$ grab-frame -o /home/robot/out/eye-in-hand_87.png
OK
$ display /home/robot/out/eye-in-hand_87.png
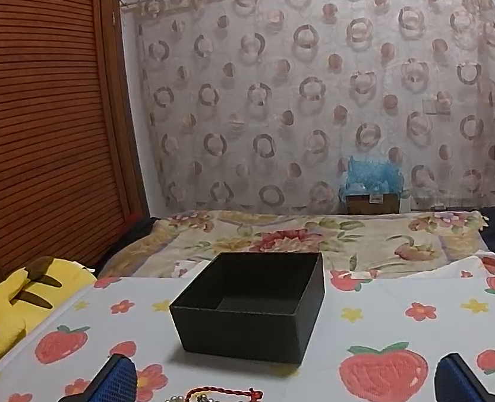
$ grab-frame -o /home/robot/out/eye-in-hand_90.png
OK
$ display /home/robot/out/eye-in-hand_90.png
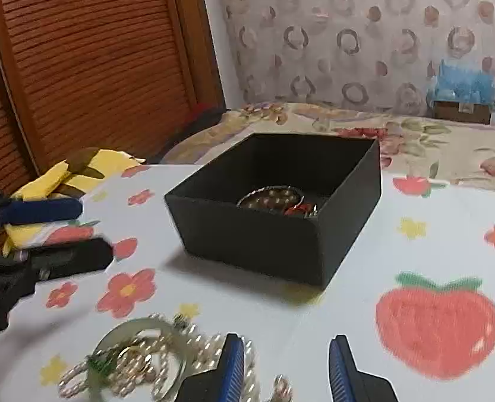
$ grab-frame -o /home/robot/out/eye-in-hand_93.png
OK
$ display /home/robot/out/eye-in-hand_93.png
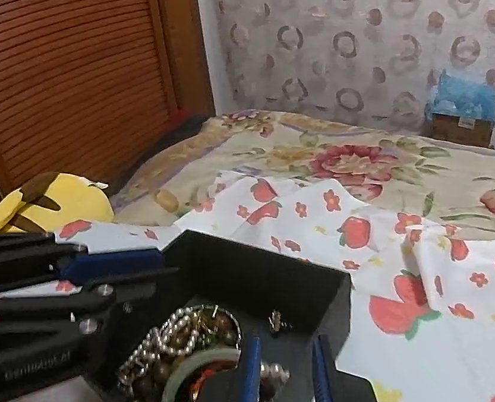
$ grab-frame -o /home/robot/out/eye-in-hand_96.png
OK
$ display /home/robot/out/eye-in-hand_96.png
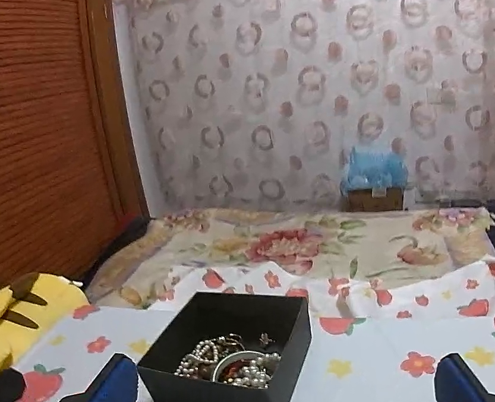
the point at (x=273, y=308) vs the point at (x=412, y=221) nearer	the point at (x=273, y=308)
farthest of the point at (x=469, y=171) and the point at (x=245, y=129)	the point at (x=245, y=129)
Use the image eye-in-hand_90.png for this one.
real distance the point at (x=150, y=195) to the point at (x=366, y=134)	3.2 feet
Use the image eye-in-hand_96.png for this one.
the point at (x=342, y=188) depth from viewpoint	7.0 feet
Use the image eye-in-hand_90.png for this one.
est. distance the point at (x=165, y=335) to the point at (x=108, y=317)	0.2 feet
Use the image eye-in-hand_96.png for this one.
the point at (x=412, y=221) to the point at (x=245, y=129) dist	4.1 feet
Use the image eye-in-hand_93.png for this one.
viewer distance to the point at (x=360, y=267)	2.1 feet
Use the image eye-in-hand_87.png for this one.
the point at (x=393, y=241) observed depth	4.0 feet
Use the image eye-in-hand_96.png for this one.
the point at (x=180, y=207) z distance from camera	8.3 feet
